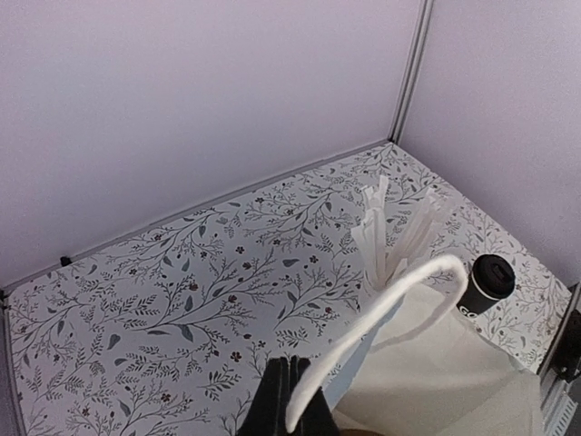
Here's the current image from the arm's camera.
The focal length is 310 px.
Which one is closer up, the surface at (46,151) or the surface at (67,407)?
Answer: surface at (67,407)
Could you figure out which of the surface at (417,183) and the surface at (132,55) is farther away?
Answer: surface at (417,183)
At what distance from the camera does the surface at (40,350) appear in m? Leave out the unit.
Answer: 0.386
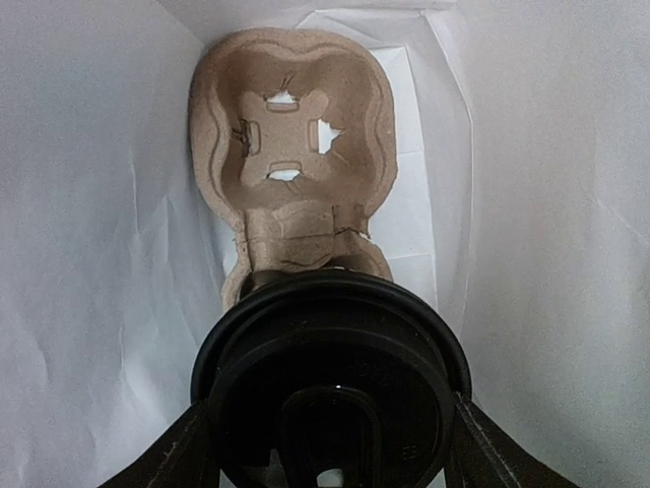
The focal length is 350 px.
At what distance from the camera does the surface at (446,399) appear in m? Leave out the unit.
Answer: 0.074
